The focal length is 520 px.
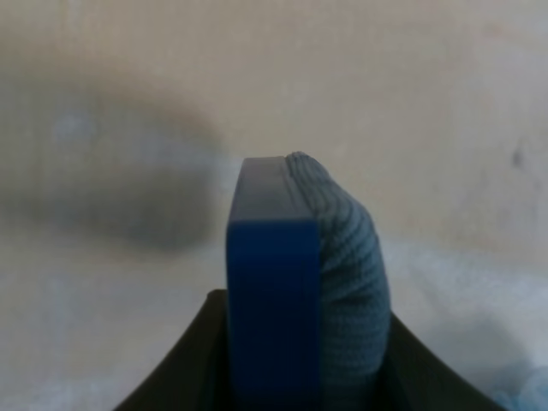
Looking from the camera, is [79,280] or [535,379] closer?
[79,280]

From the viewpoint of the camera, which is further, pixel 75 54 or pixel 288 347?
pixel 75 54

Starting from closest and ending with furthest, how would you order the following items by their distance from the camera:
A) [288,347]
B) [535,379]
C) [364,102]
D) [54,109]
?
[288,347] → [54,109] → [364,102] → [535,379]

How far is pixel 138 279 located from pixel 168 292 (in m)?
0.01

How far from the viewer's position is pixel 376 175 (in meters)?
0.24

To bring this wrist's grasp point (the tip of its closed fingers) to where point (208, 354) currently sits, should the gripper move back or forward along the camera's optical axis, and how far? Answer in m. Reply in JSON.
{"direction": "back", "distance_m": 0.031}

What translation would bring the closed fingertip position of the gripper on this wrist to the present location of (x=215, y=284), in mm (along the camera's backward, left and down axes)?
(-88, 28, 3)

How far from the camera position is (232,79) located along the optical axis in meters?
0.20

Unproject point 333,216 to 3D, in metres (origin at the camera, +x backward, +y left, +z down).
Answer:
(-0.085, -0.009, 0.002)

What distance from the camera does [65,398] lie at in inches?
7.23

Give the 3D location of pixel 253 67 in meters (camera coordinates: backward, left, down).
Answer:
(-0.208, 0.009, -0.055)

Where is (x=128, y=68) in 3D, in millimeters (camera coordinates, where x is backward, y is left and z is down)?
(-185, 52, -48)

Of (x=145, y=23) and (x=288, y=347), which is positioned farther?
(x=145, y=23)

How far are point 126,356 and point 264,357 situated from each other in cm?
12.8

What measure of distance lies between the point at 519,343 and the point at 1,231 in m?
0.27

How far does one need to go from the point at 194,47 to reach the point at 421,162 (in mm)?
123

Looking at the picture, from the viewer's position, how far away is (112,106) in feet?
0.60

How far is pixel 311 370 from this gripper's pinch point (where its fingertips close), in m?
0.04

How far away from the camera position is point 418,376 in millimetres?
81

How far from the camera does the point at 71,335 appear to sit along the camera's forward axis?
183 mm

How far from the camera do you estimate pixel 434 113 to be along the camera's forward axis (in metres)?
0.26

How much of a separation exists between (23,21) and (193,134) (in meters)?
0.07

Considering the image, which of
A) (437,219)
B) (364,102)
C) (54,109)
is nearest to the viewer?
(54,109)

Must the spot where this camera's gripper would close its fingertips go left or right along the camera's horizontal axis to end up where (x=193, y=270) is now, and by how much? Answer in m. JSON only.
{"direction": "left", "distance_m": 0.036}

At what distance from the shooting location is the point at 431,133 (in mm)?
256

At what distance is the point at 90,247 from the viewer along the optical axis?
0.18m

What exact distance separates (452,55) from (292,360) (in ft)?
0.72
